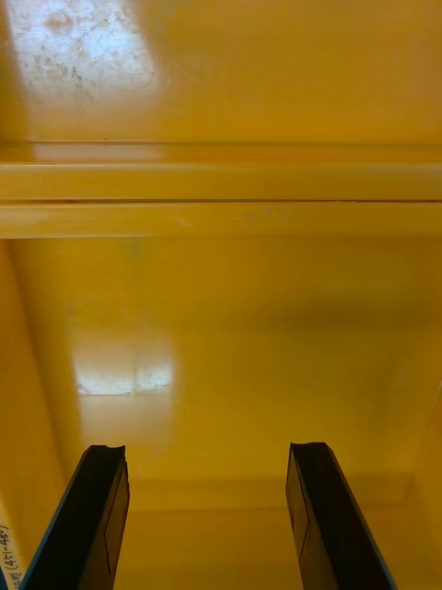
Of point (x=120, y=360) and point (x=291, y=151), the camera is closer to point (x=291, y=151).
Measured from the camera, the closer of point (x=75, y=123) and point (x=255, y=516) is point (x=75, y=123).
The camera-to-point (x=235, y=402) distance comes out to 27.4 centimetres.
